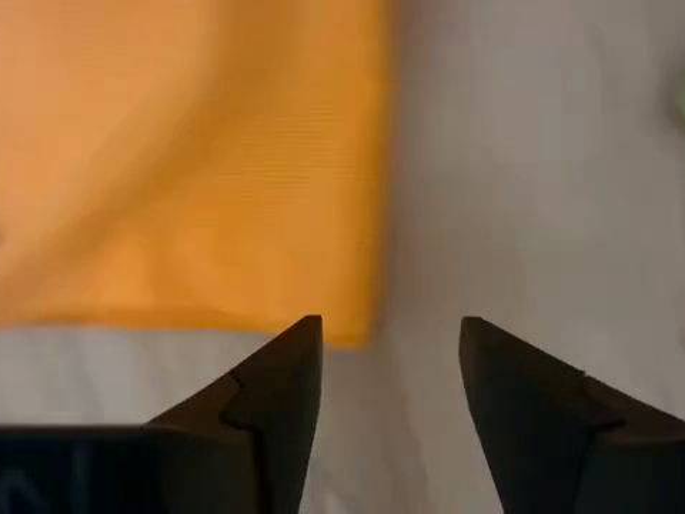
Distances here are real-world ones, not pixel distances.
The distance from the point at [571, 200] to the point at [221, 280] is 13.8 cm.
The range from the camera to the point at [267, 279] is 18.7 cm.
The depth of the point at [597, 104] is 15.3 cm.
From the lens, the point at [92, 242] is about 20.4 cm away.
